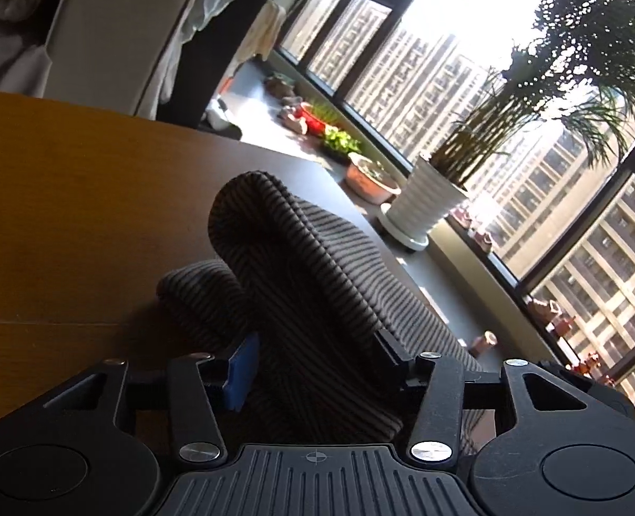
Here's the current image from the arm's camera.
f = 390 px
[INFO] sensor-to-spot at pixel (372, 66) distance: 2.82 meters
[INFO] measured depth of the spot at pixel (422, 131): 2.51 meters
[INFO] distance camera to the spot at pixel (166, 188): 0.33 meters
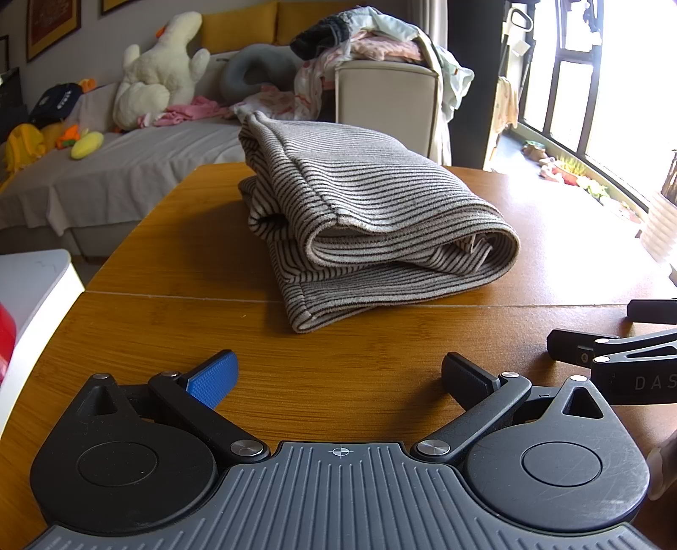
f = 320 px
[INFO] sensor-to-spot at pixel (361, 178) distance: 0.19 meters
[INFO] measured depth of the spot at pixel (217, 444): 0.06 meters
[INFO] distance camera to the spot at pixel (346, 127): 0.26 meters
